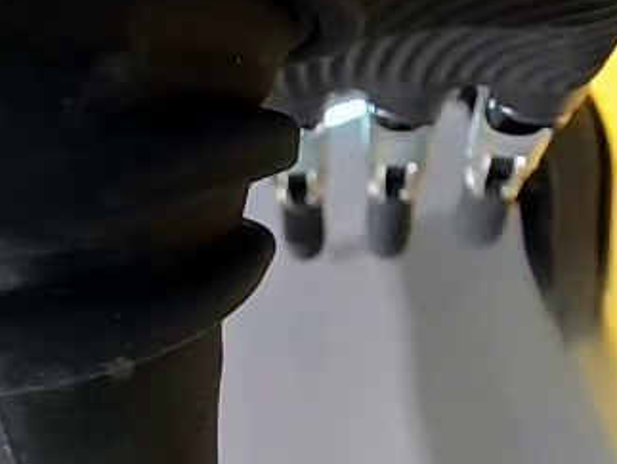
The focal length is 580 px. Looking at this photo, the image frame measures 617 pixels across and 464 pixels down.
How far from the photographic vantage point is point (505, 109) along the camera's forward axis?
135 millimetres

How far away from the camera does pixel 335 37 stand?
0.257 ft

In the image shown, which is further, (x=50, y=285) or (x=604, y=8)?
(x=604, y=8)

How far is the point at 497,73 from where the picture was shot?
4.36 inches

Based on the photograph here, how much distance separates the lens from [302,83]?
0.361ft

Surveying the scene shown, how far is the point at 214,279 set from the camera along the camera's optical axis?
0.07m

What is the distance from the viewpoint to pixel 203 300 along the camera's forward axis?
2.70 inches

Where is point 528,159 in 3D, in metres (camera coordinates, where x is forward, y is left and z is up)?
(0.168, -0.062, 0.020)

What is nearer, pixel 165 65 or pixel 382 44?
pixel 165 65

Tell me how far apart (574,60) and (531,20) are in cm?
1.7

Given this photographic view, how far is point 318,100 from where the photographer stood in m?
0.12

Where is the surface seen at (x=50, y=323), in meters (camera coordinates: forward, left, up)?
(0.060, 0.027, -0.010)

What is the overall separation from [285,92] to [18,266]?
0.07m

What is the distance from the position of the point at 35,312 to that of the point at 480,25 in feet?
0.25

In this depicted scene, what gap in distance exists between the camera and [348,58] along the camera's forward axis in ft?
0.33

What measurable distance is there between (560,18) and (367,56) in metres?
0.03

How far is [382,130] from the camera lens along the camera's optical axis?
0.17 meters

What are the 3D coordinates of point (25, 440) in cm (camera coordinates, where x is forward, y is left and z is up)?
(6.8, 3.5, -2.6)

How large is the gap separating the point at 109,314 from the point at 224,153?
22mm
